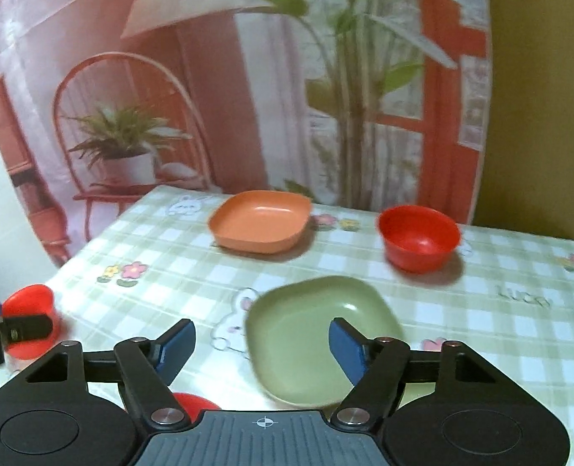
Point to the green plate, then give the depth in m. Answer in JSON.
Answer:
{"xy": [309, 326], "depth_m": 0.326}

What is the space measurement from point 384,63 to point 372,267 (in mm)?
308

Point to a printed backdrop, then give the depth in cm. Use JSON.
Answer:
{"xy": [233, 81], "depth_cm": 50.0}

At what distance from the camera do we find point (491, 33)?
1.076 feet

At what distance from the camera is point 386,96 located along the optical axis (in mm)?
451

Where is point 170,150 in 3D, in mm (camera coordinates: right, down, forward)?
(-247, -181, 629)

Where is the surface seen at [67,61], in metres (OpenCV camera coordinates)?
(-0.466, -0.388, 0.491)

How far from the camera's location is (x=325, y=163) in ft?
1.86

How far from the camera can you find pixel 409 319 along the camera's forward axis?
1.082 feet

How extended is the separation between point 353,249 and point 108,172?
0.62 meters

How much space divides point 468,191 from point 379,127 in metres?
0.19

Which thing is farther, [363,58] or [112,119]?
[112,119]

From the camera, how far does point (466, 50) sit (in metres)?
0.36

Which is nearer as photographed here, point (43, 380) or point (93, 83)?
point (43, 380)

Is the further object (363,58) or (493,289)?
(363,58)

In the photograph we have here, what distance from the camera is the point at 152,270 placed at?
431 millimetres

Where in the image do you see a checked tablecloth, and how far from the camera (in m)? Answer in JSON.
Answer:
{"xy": [487, 334], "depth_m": 0.295}

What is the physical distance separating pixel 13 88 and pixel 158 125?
18.94 inches

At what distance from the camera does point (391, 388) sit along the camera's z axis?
2.60 inches

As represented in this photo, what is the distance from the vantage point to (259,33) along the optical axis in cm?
43.2
